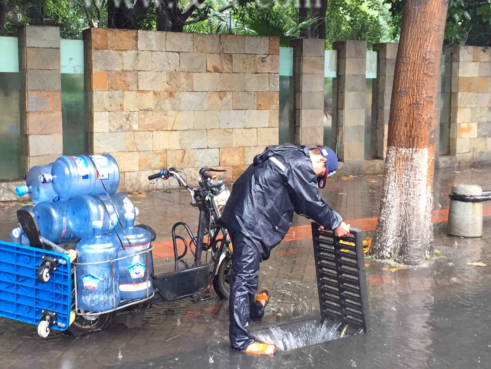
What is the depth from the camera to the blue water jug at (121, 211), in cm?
517.6
